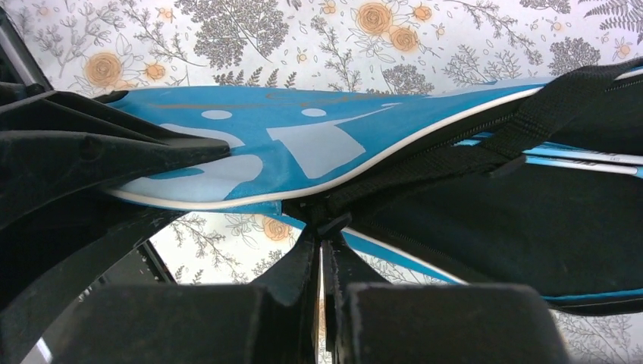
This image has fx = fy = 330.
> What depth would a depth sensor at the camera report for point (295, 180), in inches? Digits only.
5.2
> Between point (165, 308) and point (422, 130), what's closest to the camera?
point (165, 308)
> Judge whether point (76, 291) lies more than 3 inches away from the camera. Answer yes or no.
yes
